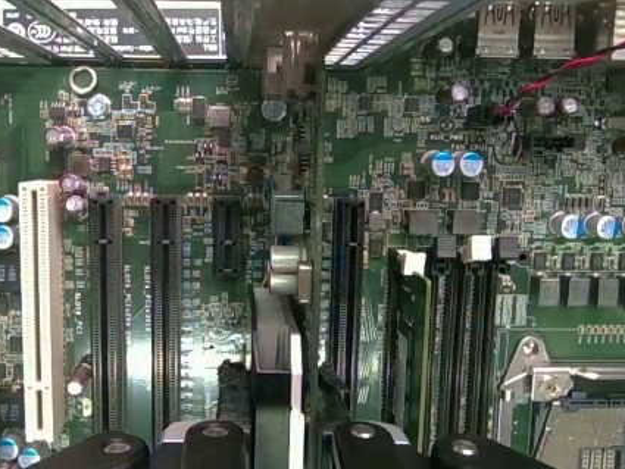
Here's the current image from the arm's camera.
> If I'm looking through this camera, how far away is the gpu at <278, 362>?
about 13.1 centimetres
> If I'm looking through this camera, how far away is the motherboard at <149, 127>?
about 18.8 centimetres
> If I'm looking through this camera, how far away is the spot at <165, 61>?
about 17.7 centimetres
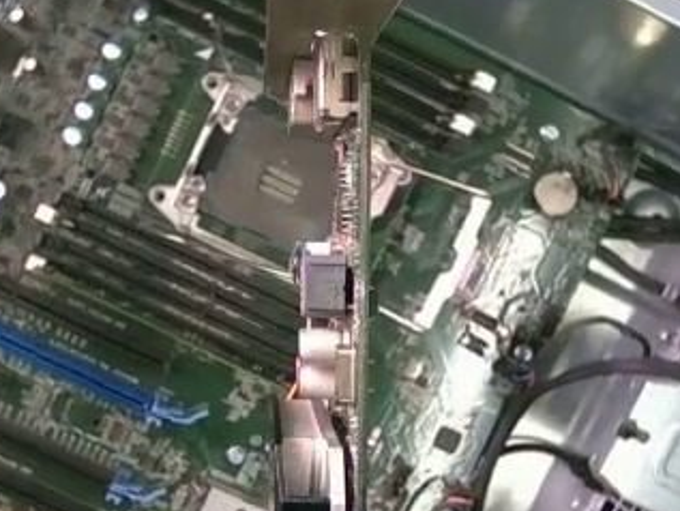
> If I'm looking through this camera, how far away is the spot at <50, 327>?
about 37.4 centimetres
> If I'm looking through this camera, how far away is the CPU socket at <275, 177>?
about 38.0 centimetres
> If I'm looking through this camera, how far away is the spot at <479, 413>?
about 39.6 centimetres
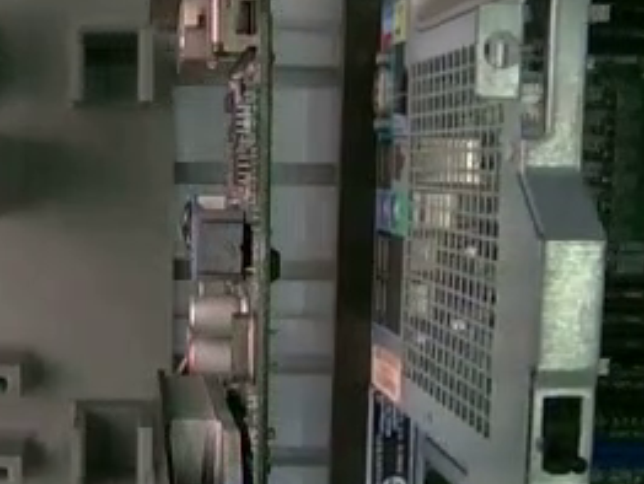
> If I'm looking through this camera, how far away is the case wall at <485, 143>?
about 28.4 centimetres
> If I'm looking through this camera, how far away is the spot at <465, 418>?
about 29.5 centimetres
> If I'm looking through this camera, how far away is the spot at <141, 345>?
about 39.2 centimetres
